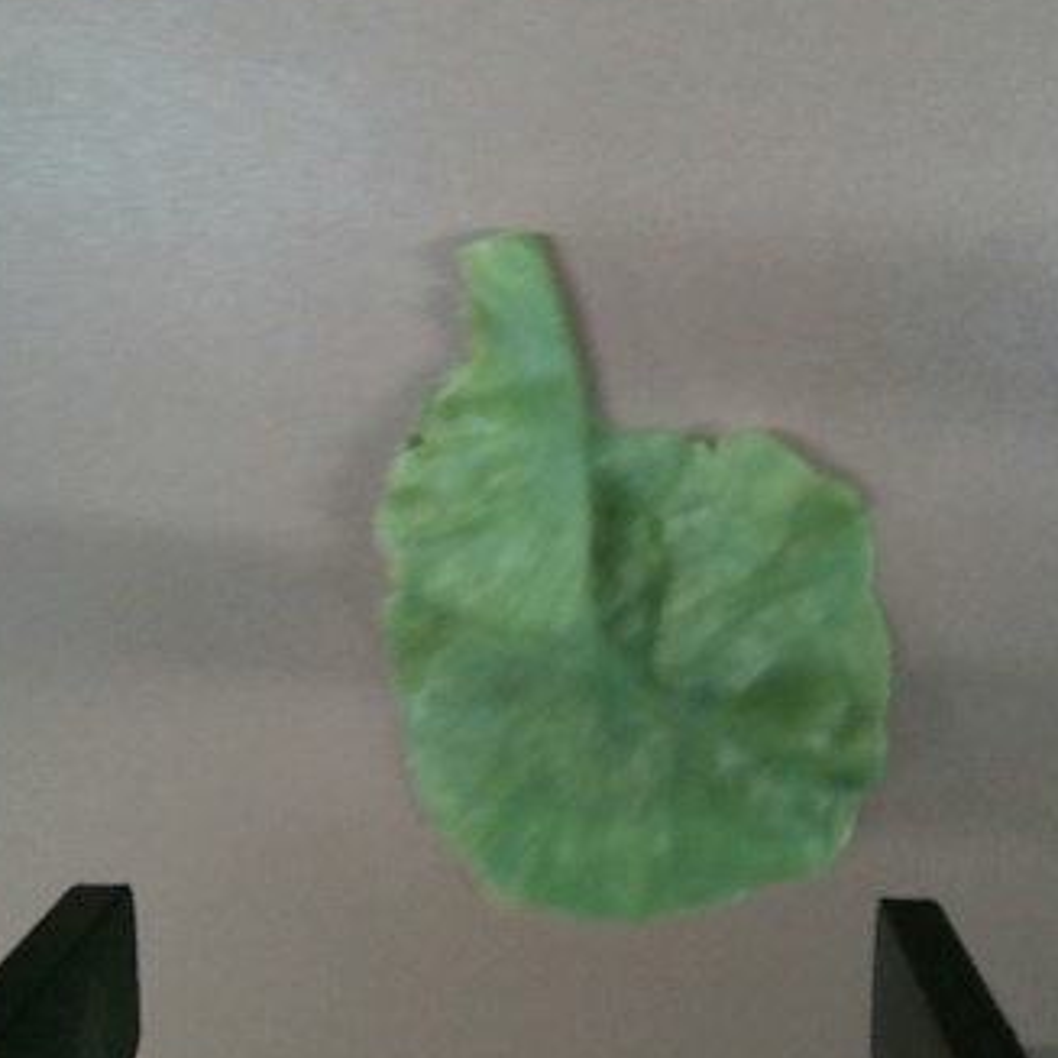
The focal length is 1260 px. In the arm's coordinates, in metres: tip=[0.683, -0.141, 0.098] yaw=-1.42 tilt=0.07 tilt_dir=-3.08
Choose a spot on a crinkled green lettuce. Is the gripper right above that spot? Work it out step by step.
Crinkled green lettuce: at (629, 616)
Going straight down, the gripper lands at: (539, 705)
Offset right in the picture: about 0.019 m
Offset up in the picture: about 0.017 m
Picture right, in the arm's axes = (cos(yaw), sin(yaw)) = (cos(-1.42), sin(-1.42)) = (0.150, -0.989)
Picture up, in the arm's axes = (-sin(yaw), cos(yaw)) = (0.989, 0.150)
Move = offset right * picture right + offset up * picture up = 0.019 * (0.150, -0.989) + 0.017 * (0.989, 0.150) = (0.020, -0.016) m
Goal = tip + move = (0.683, -0.141) + (0.020, -0.016) = (0.703, -0.157) m
Distance to move = sqrt(0.020^2 + (-0.016)^2) = 0.026 m
Lined up (within 0.02 m)? 0.026 >= 0.02, so no
